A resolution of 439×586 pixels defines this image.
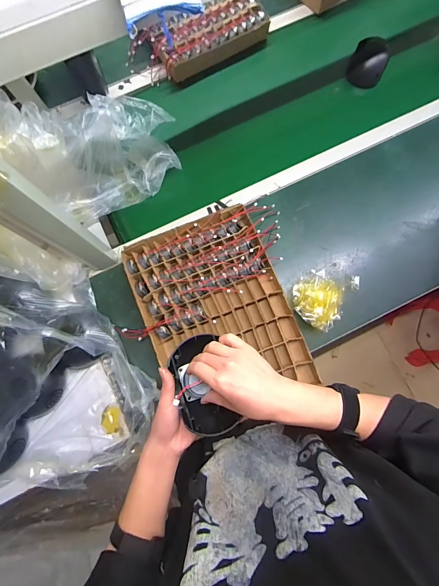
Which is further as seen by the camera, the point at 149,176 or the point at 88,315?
the point at 149,176

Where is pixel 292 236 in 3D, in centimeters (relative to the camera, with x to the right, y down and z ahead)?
(18.6, -14.4, 75.1)

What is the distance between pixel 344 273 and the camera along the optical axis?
71.8cm

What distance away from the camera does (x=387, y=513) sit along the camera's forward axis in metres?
0.243

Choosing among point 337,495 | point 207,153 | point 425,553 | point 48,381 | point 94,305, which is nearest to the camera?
point 425,553

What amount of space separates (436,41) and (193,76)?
719 mm

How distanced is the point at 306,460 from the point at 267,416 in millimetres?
67

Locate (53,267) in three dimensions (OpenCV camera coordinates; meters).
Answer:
(-0.347, -0.054, 0.611)

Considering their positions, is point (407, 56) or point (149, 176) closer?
point (149, 176)

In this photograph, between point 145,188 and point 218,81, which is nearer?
point 145,188

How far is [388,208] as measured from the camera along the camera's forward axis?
0.768 meters

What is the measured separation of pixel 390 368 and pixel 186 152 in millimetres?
1328

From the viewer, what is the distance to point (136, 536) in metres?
0.382

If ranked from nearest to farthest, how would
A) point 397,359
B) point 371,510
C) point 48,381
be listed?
point 371,510 < point 48,381 < point 397,359

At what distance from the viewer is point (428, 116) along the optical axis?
781 mm

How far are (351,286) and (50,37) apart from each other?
682 mm

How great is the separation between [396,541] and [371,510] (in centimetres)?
3.3

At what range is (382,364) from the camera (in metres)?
1.426

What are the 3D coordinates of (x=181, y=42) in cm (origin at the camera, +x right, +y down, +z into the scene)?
(-10.2, -67.1, 78.2)

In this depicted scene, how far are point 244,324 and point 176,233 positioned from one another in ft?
0.883

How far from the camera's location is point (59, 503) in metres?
1.234

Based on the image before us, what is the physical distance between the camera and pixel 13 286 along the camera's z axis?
0.597 meters

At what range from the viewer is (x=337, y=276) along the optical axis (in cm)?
71.6
